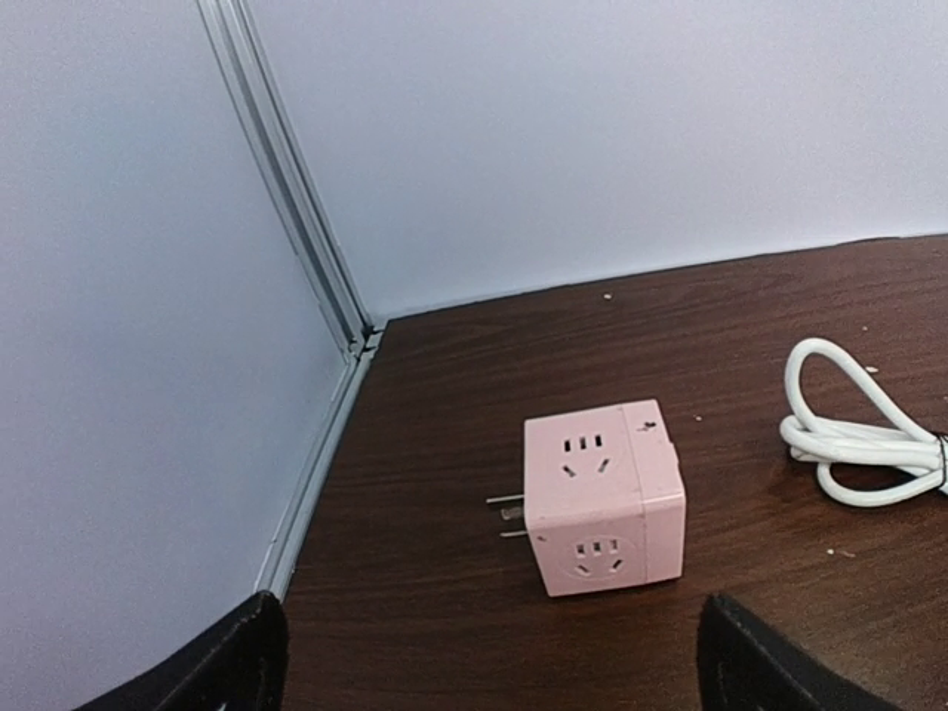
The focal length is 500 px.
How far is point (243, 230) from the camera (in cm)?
35.1
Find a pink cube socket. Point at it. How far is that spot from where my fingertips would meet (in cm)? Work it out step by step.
Where the fingertips would meet: at (491, 628), depth ~ 9.3 cm
Pink cube socket: at (603, 496), depth ~ 17.2 cm
Forward = object depth - fingertip depth = 17.2 - 9.3 = 7.9 cm
Right of the fingertips ~ 4.1 cm
Down from the fingertips ~ -0.8 cm
Straight-line distance = sqrt(forward**2 + right**2 + down**2) = sqrt(7.9**2 + 4.1**2 + (-0.8)**2) = 8.9 cm
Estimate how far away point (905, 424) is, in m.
0.184
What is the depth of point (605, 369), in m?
0.328
